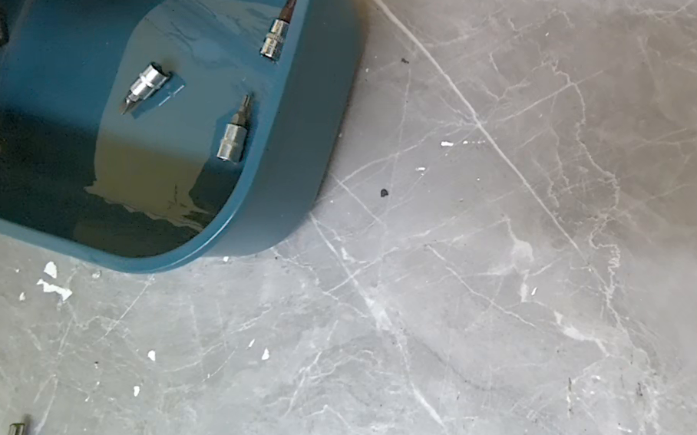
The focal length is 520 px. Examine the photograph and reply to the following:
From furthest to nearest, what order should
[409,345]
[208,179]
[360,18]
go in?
[208,179] > [360,18] > [409,345]

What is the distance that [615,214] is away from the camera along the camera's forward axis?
214 mm

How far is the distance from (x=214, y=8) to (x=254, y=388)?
197 mm

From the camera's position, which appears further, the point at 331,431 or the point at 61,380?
the point at 61,380

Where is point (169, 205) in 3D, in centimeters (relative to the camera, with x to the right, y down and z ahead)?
(-8.9, -0.7, 32.3)

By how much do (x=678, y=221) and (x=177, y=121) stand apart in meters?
0.27

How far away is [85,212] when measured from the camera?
12.96 inches

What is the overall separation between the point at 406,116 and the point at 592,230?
0.11 m

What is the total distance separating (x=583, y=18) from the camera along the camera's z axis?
9.14 inches

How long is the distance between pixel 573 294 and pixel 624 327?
0.03m

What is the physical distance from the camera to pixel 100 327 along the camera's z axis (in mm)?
336

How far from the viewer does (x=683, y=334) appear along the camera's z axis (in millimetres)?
195

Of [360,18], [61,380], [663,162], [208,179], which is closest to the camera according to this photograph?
[663,162]

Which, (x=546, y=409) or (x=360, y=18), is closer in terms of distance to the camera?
(x=546, y=409)

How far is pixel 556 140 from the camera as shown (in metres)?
0.23

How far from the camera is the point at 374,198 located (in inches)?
10.69

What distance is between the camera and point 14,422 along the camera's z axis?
35.2cm

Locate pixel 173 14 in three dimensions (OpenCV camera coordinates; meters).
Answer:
(-0.093, -0.110, 0.341)

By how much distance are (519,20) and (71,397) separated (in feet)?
0.99

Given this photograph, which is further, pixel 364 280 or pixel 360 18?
pixel 360 18

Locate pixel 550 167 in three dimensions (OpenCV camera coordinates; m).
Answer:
(0.096, -0.022, 0.231)

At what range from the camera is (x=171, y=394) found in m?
0.31

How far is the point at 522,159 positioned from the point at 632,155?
0.05 metres
